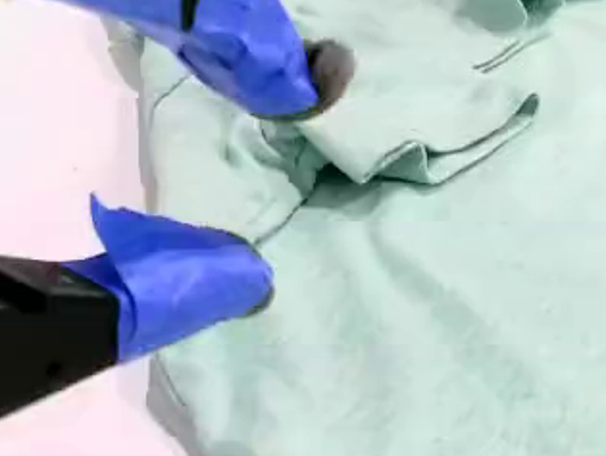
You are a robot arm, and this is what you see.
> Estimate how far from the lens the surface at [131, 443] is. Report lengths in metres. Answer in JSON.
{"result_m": 0.151}
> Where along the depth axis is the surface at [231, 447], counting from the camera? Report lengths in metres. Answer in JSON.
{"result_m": 0.144}
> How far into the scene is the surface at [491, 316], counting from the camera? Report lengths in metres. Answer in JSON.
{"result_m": 0.164}
